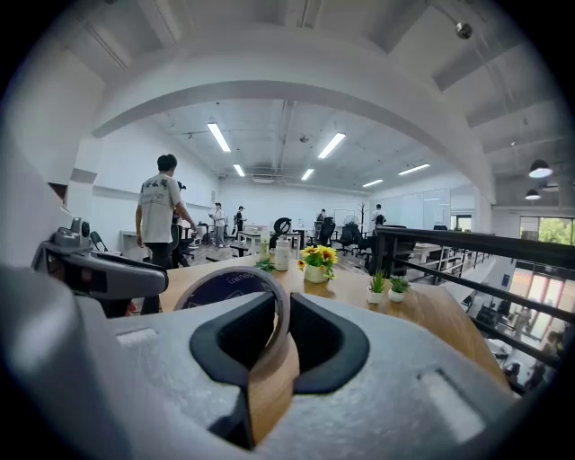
**Question:** From this vantage point, how far off is the point at (x=220, y=127)? Tell me briefly.
**Answer:** Roughly 2.77 m from the viewpoint.

**Question:** depth from camera for the point at (x=331, y=196)
Tell me briefly.
**Answer:** 5.80 m from the camera.

**Question:** which of the point at (x=269, y=167) and the point at (x=244, y=287) does the camera see from farther away
Tell me briefly.
**Answer:** Looks like the point at (x=269, y=167).

